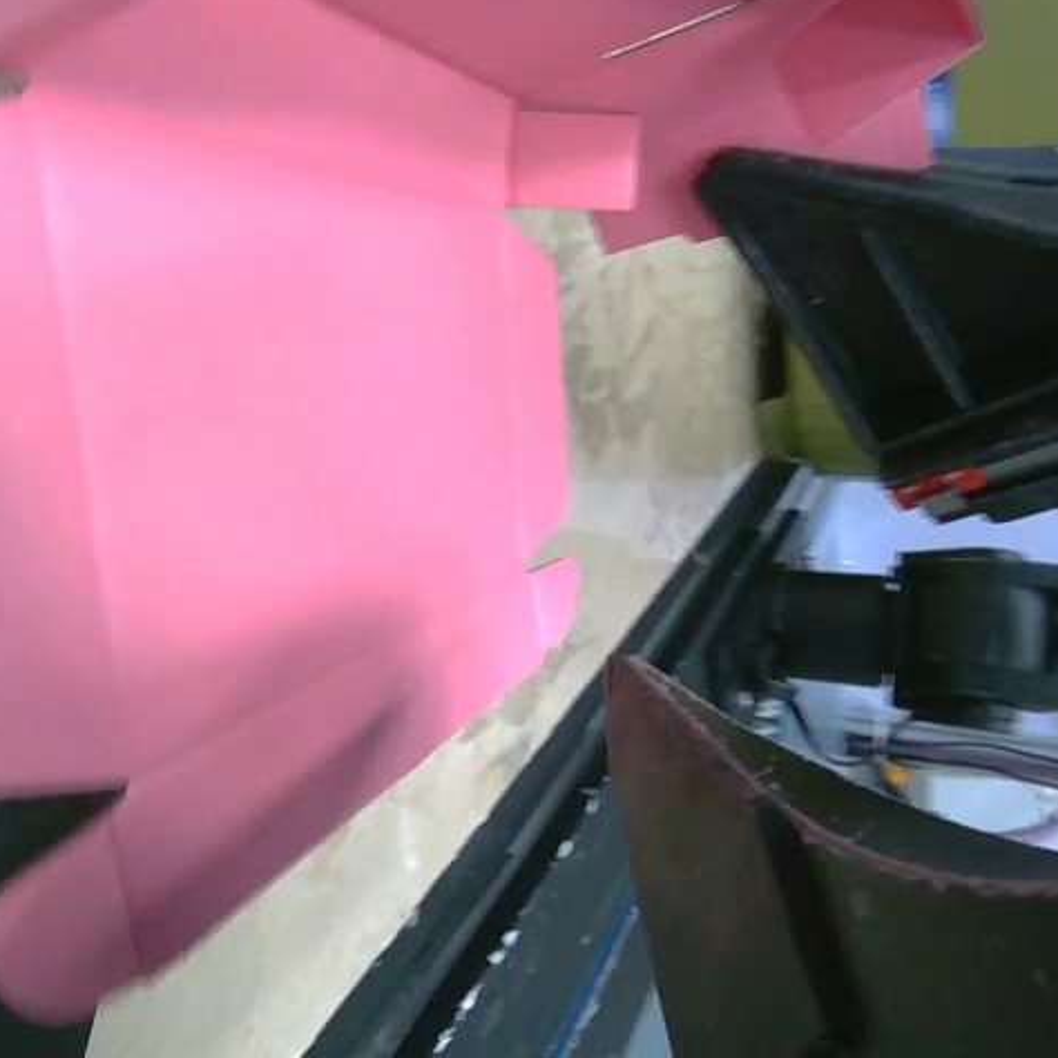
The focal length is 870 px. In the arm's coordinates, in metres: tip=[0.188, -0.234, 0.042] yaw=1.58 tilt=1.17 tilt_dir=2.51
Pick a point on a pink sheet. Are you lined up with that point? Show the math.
Pink sheet: at (215, 320)
Where the gripper would land if lowered straight down: (381, 673)
Offset right in the picture ≈ -0.040 m
Offset up in the picture ≈ 0.051 m
Picture right, in the arm's axes = (cos(yaw), sin(yaw)) = (cos(1.58), sin(1.58)) = (-0.009, 1.000)
Picture up, in the arm's axes = (-sin(yaw), cos(yaw)) = (-1.000, -0.009)
Move = offset right × picture right + offset up × picture up = -0.040 × (-0.009, 1.000) + 0.051 × (-1.000, -0.009) = (-0.051, -0.040) m
Target = tip + move = (0.188, -0.234) + (-0.051, -0.040) = (0.137, -0.274) m
Distance to move = √((-0.051)² + (-0.040)²) = 0.065 m
Lined up (within 0.02 m)? 0.065 ≥ 0.02, so no
